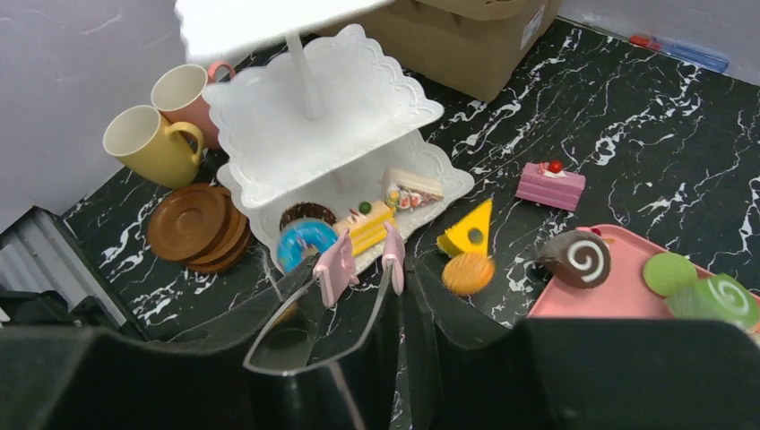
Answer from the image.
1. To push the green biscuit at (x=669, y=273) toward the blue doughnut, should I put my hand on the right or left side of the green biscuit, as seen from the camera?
right
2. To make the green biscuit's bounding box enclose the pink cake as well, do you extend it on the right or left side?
left
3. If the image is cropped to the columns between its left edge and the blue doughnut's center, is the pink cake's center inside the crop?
no
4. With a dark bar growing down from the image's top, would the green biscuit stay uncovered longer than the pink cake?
yes
